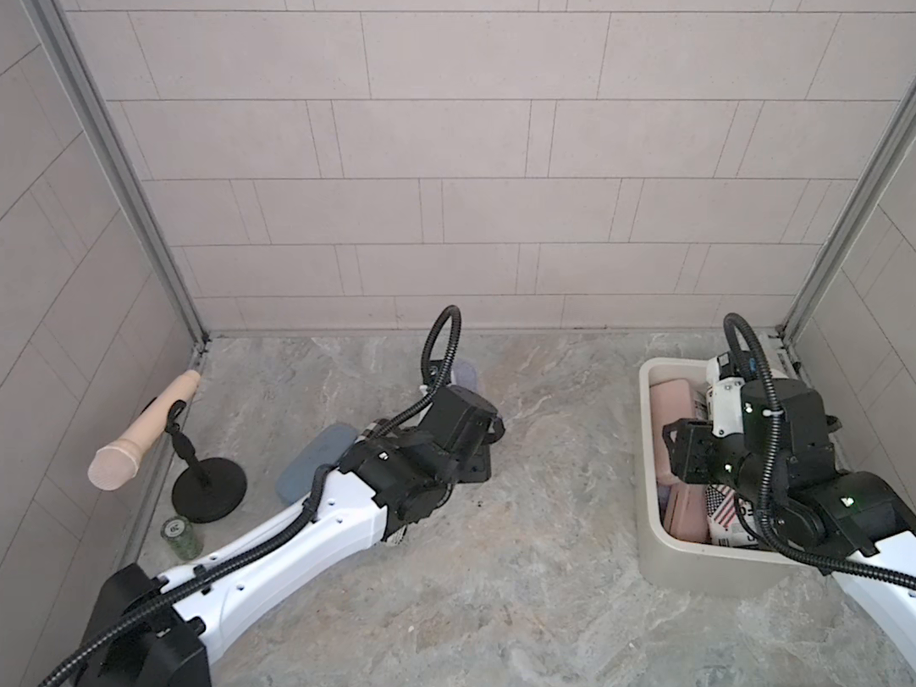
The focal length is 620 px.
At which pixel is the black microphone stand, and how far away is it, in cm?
(208, 490), 97.0 cm
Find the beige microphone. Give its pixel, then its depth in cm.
(114, 464), 72.9 cm
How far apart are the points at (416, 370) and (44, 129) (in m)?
0.657
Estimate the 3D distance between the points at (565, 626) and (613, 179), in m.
0.698
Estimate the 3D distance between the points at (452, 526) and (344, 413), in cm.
29.1
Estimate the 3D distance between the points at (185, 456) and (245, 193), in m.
0.439
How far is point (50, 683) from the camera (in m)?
0.374
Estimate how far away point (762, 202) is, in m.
1.055
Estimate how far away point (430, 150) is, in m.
0.977
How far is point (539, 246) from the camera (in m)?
1.123
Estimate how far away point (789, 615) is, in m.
0.873
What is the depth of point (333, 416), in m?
1.094
